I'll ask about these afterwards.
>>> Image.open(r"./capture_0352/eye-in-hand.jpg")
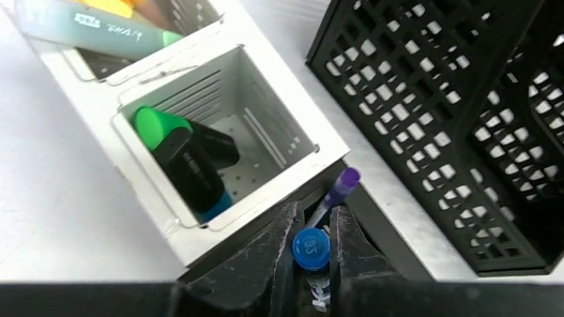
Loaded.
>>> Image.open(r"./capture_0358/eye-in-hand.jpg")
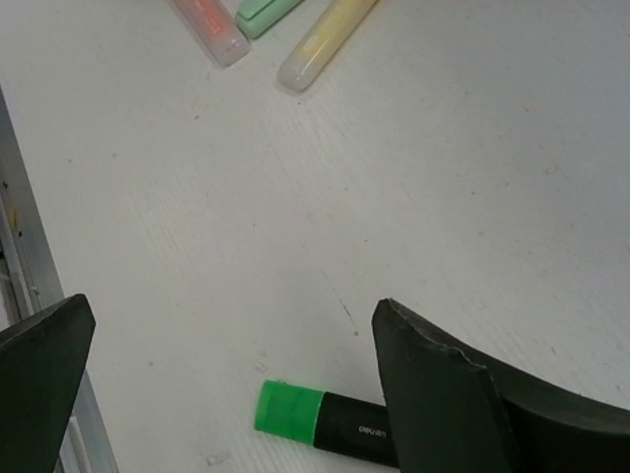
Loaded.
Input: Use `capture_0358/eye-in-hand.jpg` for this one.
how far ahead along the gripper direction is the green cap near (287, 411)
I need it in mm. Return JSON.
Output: {"value_mm": 24}
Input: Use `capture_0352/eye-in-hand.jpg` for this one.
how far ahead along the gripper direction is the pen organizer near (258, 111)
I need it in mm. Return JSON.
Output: {"value_mm": 127}
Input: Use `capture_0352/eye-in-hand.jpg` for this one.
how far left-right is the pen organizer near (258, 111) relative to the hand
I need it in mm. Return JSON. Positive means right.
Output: {"right_mm": -47}
